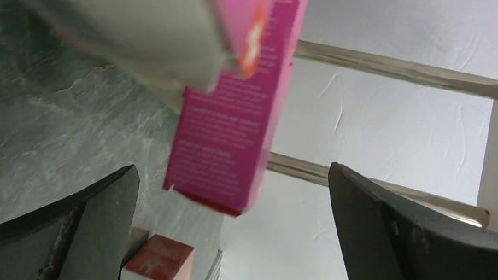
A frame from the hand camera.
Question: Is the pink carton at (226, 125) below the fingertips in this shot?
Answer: No.

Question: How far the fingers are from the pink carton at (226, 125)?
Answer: The distance separating the pink carton at (226, 125) from the fingertips is 4.2 cm.

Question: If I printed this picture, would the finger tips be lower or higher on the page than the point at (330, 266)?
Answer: The finger tips are higher in the picture.

